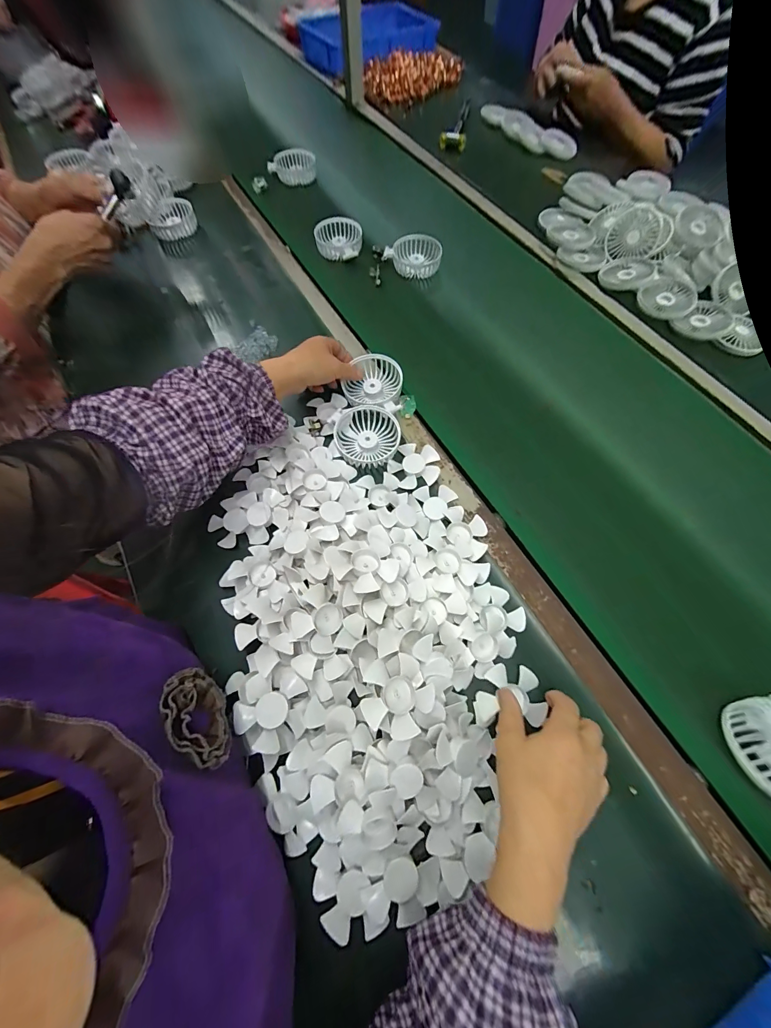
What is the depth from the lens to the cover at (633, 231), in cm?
65.2
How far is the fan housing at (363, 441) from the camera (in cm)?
49.2
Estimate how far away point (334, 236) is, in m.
0.677
